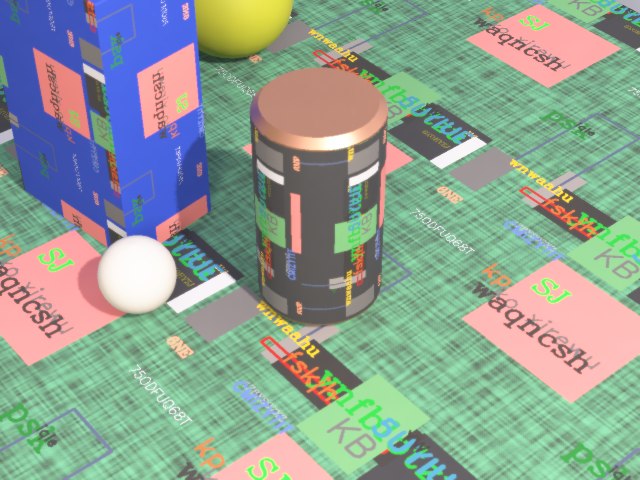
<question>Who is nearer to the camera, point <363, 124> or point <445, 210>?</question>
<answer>point <363, 124></answer>
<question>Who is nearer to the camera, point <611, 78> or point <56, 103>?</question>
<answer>point <56, 103></answer>
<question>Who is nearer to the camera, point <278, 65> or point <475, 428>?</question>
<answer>point <475, 428></answer>
